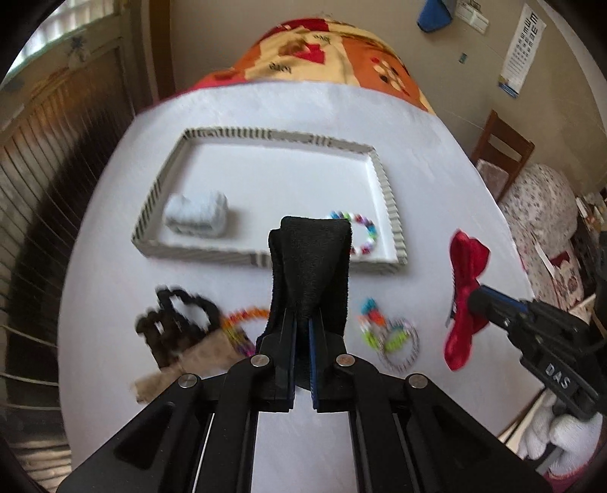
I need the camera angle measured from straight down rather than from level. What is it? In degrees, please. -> about 31°
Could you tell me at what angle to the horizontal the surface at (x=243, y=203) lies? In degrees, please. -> about 1°
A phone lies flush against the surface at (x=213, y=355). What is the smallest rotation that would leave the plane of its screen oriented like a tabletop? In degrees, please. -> about 7°
